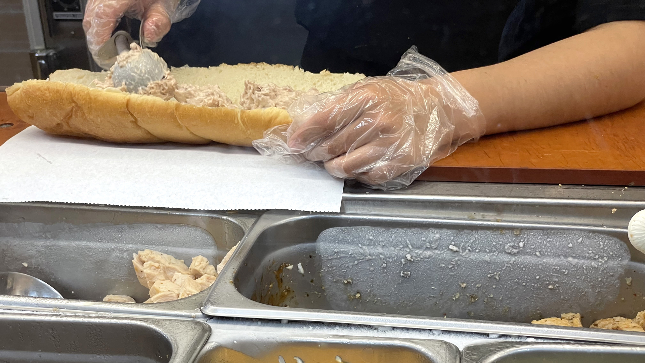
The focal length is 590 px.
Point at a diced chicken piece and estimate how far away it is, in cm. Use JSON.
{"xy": [157, 269], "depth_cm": 41.8}
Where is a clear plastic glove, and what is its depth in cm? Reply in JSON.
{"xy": [380, 126], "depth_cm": 43.1}
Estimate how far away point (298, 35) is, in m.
0.688
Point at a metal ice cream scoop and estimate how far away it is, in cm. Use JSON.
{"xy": [133, 65], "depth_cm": 50.1}
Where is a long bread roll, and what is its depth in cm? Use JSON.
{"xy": [161, 115], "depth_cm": 47.7}
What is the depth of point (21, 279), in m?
0.448
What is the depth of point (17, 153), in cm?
49.1
